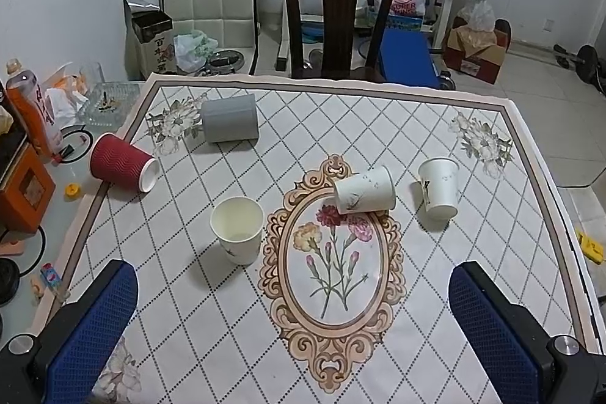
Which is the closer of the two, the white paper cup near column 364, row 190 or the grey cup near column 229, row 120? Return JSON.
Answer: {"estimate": "white paper cup"}
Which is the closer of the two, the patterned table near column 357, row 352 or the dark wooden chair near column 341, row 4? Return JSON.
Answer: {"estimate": "patterned table"}
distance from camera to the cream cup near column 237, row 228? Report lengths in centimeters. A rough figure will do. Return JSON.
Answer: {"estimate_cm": 52}
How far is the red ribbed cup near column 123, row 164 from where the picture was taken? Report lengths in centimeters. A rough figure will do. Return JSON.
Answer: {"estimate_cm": 60}
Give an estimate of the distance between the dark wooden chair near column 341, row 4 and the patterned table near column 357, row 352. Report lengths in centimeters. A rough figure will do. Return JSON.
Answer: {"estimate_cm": 122}
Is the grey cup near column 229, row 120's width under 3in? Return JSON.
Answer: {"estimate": false}
